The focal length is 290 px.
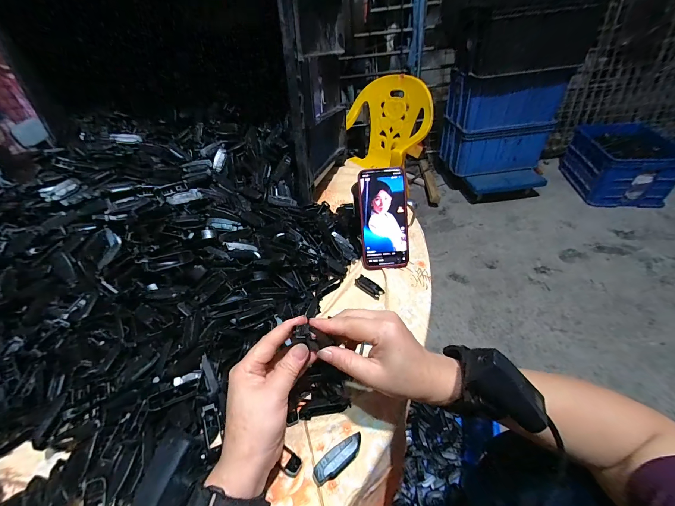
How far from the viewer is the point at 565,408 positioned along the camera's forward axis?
0.929 ft

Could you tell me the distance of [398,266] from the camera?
483mm

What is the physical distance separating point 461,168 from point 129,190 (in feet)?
6.930

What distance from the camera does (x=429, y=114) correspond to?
1.520 metres

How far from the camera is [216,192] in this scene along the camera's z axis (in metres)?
0.481

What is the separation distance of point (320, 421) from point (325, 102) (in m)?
0.594

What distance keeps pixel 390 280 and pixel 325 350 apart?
0.215 metres

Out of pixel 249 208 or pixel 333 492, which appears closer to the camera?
pixel 333 492

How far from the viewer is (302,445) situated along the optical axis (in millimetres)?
301

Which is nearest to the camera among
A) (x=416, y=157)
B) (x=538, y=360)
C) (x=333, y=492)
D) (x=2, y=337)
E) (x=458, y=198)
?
(x=333, y=492)

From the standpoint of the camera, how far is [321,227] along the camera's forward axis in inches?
19.93

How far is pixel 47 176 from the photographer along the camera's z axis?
454 millimetres

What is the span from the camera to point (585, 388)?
0.290 m

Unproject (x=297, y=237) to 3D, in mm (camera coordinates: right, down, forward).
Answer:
(-65, -26, 470)

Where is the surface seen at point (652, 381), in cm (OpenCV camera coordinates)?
(116.9, 47.9, 107.2)

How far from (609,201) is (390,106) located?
173.2 cm

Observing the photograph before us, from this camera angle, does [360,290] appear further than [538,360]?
No

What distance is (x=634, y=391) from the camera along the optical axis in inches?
42.57

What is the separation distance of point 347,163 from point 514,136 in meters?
1.651

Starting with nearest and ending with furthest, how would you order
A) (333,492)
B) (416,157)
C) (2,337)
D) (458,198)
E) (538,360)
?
(333,492) → (2,337) → (538,360) → (458,198) → (416,157)

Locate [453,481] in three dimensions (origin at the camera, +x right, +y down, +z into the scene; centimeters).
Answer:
(35.2, 69.4, 87.6)

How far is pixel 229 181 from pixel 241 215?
0.115 metres

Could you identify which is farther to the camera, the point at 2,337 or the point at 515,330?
the point at 515,330
